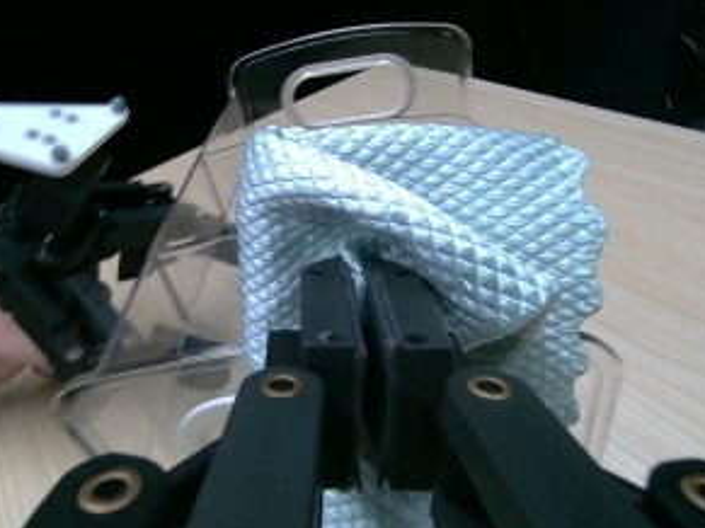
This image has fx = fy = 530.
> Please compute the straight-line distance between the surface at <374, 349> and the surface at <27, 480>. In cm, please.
About 27.9 cm, straight-line.
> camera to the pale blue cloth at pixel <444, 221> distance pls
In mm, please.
About 91 mm.
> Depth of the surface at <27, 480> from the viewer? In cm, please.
About 27.1 cm from the camera.
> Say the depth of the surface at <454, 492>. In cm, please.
Looks like 7.2 cm.
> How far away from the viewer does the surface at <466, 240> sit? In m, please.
0.091 m from the camera.
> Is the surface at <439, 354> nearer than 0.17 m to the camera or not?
yes
